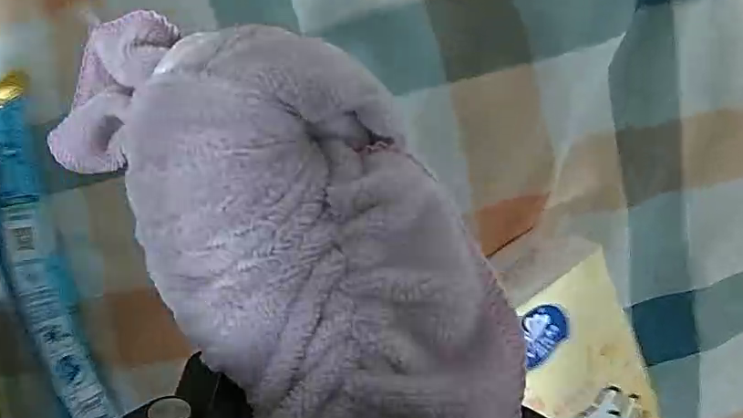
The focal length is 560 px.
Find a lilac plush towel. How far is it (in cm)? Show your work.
Pixel: (308, 256)
Edge pixels: (180, 326), (432, 177)
Size in pixels = √((432 - 180)² + (326 - 177)²) = 293 px
True size ≈ 4.4 cm
Depth = focal length × true size / size in pixels = 560 × 4.4 / 293 = 8.4 cm
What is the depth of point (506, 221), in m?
0.178
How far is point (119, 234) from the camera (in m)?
0.193
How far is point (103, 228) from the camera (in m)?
0.194
